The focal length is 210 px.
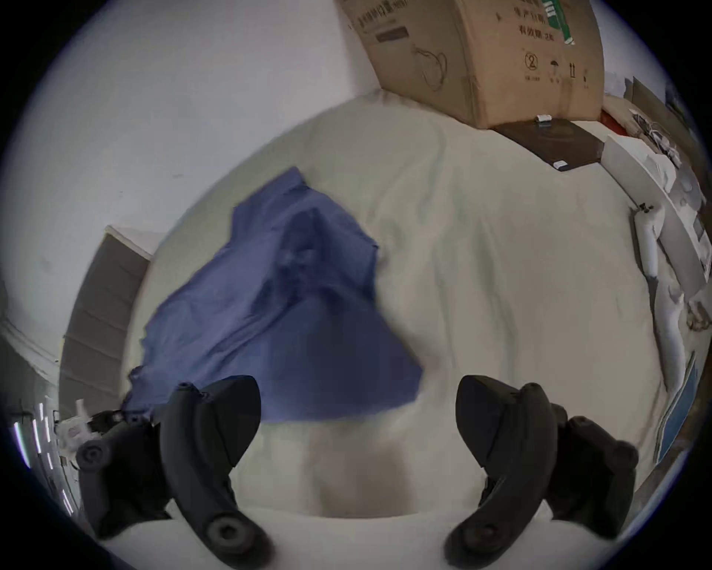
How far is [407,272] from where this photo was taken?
0.644 ft

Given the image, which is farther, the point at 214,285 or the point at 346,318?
the point at 214,285

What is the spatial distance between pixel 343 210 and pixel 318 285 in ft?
0.37

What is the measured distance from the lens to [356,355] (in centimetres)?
17.4

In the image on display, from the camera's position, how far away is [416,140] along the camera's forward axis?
29.9 cm

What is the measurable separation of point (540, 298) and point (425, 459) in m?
0.16

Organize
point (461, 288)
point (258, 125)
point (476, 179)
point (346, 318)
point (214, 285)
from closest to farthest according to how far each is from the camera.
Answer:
point (461, 288) → point (346, 318) → point (476, 179) → point (214, 285) → point (258, 125)

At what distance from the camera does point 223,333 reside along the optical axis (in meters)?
0.24

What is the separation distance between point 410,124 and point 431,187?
22.9cm

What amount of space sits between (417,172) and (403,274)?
0.534ft

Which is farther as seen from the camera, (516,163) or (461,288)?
(516,163)

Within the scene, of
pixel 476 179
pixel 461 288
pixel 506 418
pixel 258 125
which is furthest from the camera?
pixel 258 125

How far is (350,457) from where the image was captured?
135mm

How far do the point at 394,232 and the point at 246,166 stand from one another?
0.68 m

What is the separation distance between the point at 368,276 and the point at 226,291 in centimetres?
23.0

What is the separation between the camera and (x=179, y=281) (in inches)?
16.25

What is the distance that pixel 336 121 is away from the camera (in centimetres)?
48.6

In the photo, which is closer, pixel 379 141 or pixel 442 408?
pixel 442 408

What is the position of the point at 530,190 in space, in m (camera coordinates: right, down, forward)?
(0.212, -0.115, 0.181)

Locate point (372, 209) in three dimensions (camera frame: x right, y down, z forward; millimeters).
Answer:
(21, -94, 251)

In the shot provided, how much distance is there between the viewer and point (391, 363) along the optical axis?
0.534 feet

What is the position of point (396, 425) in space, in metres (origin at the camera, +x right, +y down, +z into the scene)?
(0.031, 0.108, 0.138)

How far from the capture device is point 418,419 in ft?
0.44
